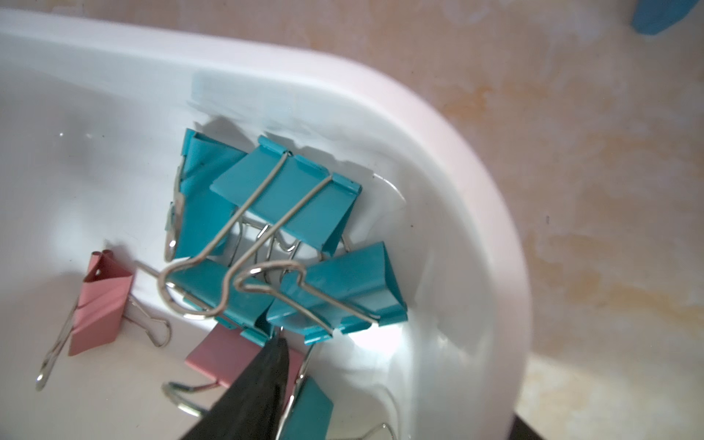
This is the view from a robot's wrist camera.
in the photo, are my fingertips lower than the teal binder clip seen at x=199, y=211 yes
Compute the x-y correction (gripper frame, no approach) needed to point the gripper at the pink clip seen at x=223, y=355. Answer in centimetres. left by 6.3; down by 2.3
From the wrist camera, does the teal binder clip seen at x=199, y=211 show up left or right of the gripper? left
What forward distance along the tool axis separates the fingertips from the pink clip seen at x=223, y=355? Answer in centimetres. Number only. 1.7
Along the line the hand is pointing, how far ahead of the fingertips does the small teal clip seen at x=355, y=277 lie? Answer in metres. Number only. 0.022
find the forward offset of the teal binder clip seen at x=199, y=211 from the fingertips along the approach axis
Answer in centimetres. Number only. 4.4
